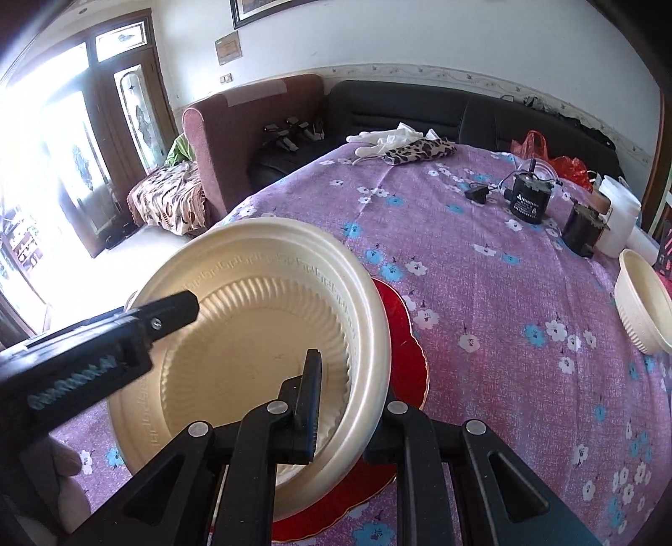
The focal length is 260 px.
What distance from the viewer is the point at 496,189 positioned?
0.341 meters

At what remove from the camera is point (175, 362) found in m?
0.135

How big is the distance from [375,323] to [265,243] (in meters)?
0.076

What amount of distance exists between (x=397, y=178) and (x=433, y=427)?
38.5cm

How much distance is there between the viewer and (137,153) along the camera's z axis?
1.966 metres

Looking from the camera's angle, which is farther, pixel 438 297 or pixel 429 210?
pixel 429 210

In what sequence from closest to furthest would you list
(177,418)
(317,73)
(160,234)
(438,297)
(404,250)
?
(177,418)
(438,297)
(404,250)
(317,73)
(160,234)

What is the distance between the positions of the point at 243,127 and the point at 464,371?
1.353 meters

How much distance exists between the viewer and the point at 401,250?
255mm

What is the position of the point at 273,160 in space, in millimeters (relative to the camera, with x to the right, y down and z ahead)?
(-291, -644, 1149)

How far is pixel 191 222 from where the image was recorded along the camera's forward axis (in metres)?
1.435

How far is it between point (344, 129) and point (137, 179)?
242.1 cm

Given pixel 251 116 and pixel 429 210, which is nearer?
pixel 429 210

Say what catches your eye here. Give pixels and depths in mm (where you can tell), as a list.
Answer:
- cream bowl [643, 307]
- white container [618, 219]
- red scalloped plate [403, 332]: 145 mm
- leopard cloth [420, 149]: 413 mm

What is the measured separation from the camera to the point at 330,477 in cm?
6.1

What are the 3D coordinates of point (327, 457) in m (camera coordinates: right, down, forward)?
(-0.001, 0.050, 0.065)

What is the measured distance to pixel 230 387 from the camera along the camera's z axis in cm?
13.8

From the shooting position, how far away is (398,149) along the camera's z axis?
41.7cm
